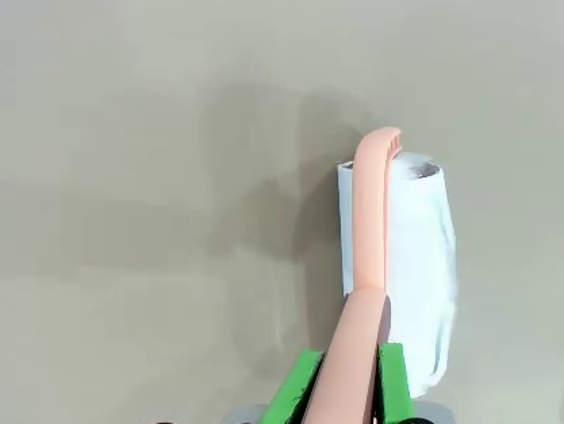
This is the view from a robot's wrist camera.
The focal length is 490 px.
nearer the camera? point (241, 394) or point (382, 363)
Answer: Point (382, 363) sits closer.
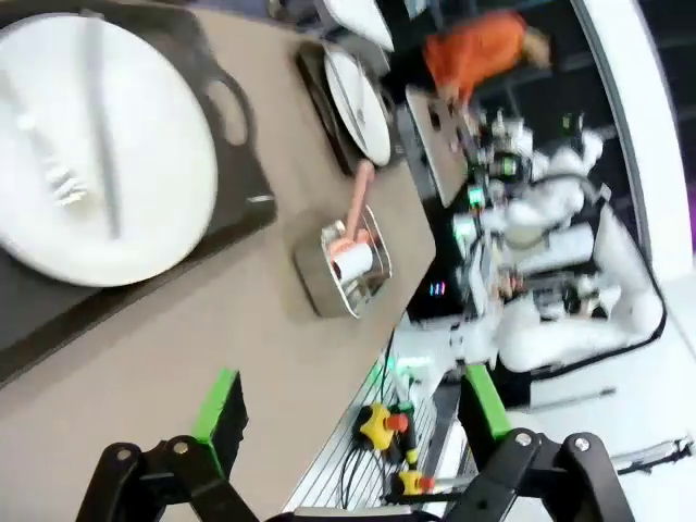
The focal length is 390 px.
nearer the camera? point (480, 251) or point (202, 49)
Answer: Point (202, 49) sits closer.
